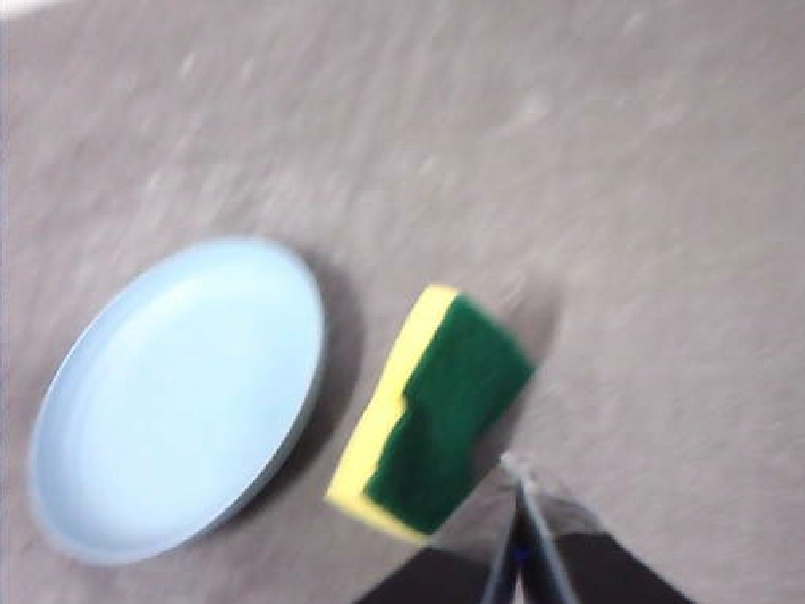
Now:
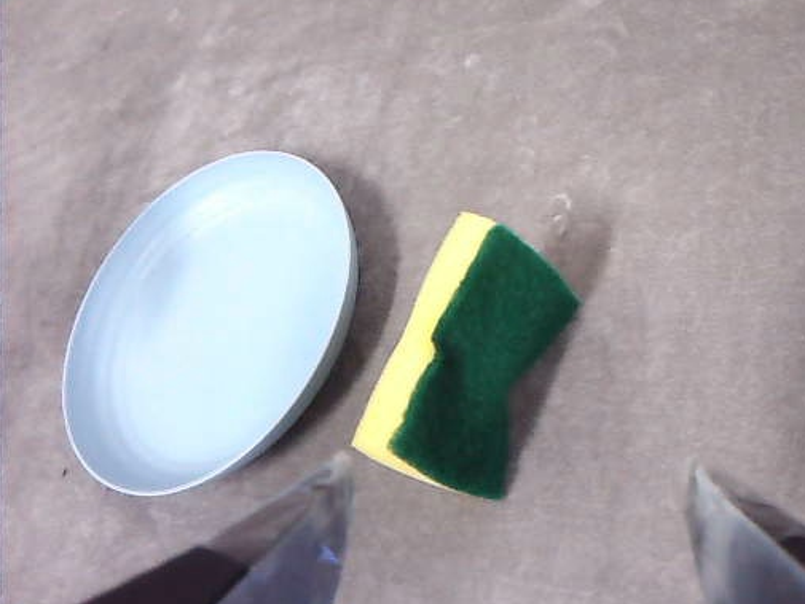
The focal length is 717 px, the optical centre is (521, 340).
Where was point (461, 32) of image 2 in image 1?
[422, 139]
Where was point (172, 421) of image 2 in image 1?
[138, 495]
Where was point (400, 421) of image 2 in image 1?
[373, 470]
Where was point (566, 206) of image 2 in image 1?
[520, 283]
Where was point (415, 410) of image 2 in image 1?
[387, 459]
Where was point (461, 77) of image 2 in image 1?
[421, 178]
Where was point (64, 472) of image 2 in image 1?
[25, 547]
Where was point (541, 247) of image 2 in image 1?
[499, 318]
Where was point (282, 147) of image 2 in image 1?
[254, 237]
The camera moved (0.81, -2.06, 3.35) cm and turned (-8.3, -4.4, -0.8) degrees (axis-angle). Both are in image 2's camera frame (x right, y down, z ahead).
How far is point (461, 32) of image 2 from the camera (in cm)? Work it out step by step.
Same point in image 1: (422, 139)
Lens distortion: small
Without the rotation = (422, 139) rotated by (8.3, 4.4, 0.8) degrees = (478, 22)
Disparity in x = 478 - 461 = 17 px
Pixels from centre = 478 - 521 = -43 px
Depth = (focal length * move right - pixels from centre * move ahead) / disparity = (717 * 0.81 - (-43) * 3.35) / 17 = (580.77 - (-144.05)) / 17 = 724.82 / 17 = 42.6 cm
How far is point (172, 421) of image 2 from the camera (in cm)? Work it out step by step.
Same point in image 1: (138, 495)
Lens distortion: small
Without the rotation = (138, 495) rotated by (8.3, 4.4, 0.8) degrees = (211, 381)
Disparity in y = 381 - 421 = -40 px
Pixels from centre = 381 - 340 = 41 px
Depth = (focal length * move down - pixels from centre * move ahead) / disparity = (717 * (-2.06) - 41 * 3.35) / (-40) = (-1477.02 - 137.35) / (-40) = -1614.37 / (-40) = 40.4 cm
